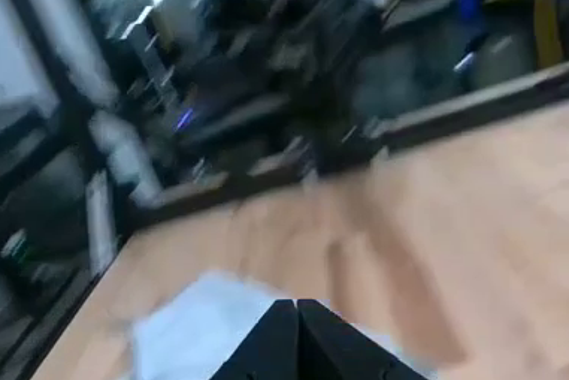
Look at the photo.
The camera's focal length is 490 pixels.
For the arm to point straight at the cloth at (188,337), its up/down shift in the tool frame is 18.9cm down.
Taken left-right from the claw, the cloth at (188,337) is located 7.4cm to the left.
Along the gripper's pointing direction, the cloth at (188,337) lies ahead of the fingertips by 29.1cm.
